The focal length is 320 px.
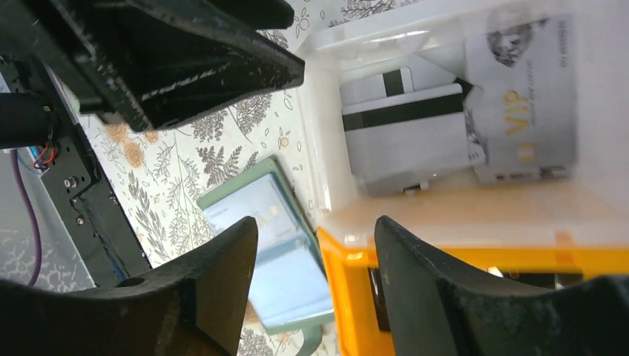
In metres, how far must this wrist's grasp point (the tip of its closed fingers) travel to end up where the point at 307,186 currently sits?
0.130

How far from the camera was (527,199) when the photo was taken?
18.4 cm

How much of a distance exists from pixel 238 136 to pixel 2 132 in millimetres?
270

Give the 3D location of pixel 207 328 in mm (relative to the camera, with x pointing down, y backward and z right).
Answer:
(38, -82, -29)

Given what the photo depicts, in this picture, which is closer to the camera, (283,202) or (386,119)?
(386,119)

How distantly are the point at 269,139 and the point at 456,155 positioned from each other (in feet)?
0.501

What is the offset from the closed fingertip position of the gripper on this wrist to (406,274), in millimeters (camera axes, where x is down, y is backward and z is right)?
(9, 54, 27)

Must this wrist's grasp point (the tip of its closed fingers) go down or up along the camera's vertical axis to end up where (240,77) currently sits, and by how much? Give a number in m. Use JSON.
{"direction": "up", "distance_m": 0.070}

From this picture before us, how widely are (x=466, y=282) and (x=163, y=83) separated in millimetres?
142

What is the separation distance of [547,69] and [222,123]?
0.827 ft

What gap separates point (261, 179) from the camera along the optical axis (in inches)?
11.21

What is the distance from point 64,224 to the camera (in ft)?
1.422

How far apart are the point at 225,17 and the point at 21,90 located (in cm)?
42.1

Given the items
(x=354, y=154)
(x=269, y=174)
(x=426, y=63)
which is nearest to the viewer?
(x=426, y=63)

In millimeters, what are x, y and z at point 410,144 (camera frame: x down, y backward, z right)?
(-26, -226, 65)

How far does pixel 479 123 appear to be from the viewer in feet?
0.664

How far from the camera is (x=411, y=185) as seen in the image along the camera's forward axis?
0.766ft

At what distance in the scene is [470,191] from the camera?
0.714 feet

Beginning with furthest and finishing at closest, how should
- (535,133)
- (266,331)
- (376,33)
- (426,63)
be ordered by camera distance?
(266,331) > (426,63) > (535,133) > (376,33)

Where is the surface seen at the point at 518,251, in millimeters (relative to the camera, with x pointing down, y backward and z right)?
(33, -150, 95)

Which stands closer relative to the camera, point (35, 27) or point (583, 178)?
point (35, 27)

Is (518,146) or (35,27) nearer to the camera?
(35,27)

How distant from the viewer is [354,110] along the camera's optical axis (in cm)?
24.4

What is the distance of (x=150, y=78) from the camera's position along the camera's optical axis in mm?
141

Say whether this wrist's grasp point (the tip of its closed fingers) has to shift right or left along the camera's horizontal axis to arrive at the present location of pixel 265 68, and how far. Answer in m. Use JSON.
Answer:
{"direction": "left", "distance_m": 0.025}

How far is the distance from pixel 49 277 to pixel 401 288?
58.6 cm

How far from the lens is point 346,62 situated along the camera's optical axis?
0.235 m
